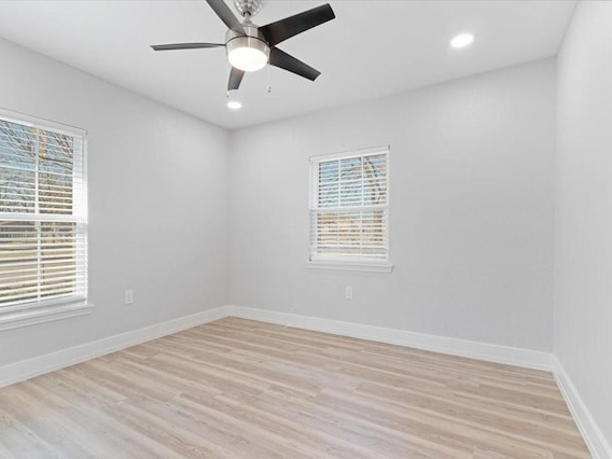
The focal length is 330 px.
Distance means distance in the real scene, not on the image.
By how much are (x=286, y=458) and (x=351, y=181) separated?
113 inches

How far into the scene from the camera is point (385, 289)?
3579 mm

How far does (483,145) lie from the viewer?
3.10 meters

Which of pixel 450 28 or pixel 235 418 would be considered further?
pixel 450 28

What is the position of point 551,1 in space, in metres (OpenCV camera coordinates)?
(1.57, -1.46, 2.16)

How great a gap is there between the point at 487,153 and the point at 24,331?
425 cm

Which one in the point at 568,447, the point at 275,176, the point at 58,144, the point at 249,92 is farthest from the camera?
the point at 275,176

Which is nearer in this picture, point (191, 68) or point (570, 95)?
point (570, 95)

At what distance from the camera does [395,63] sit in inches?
114

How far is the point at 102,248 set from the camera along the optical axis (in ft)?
10.3

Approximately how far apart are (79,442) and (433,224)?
321 centimetres

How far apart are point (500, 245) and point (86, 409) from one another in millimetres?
3478

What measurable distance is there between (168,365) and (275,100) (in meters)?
2.90

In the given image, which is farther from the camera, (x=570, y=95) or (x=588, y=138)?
(x=570, y=95)

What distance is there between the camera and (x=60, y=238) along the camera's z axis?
2862 millimetres

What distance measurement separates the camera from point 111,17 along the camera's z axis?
2.25 meters

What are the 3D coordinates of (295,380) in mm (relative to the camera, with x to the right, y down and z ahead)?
(-84, 1199, 2606)

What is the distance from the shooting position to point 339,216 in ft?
12.9

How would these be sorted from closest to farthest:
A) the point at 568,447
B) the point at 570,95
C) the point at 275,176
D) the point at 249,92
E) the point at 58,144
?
the point at 568,447
the point at 570,95
the point at 58,144
the point at 249,92
the point at 275,176

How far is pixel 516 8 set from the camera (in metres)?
2.22

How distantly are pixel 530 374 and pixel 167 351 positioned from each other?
3242 mm

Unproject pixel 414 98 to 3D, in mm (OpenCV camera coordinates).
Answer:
(1118, -1357, 3444)

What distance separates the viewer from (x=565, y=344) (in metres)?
2.46
